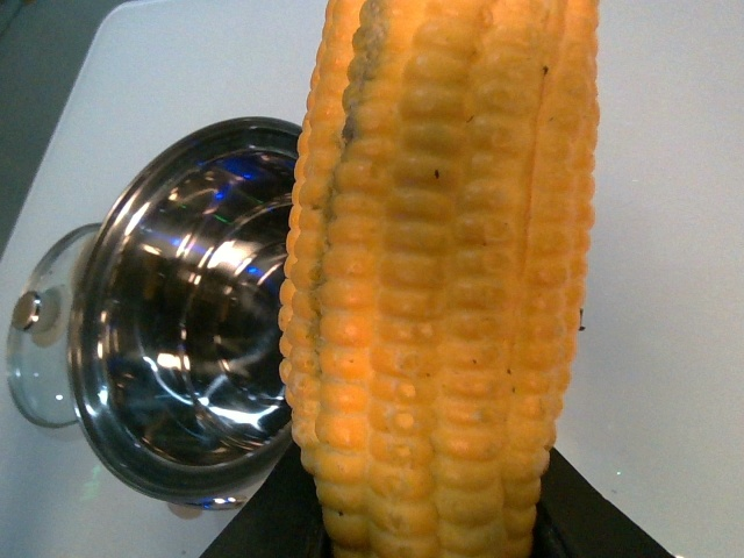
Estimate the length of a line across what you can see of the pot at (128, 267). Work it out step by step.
Real size ~ 24.2 cm
Opposite edges: (176, 503), (186, 136)
Size in pixels = sqrt((186 - 176)**2 + (503 - 136)**2) = 367 px
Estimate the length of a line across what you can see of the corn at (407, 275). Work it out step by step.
Real size ~ 4.5 cm
Opposite edges: (285, 268), (583, 285)
Size in pixels = sqrt((583 - 285)**2 + (285 - 268)**2) = 298 px
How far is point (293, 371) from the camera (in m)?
0.07
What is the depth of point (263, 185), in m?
0.35
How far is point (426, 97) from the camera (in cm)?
6.2
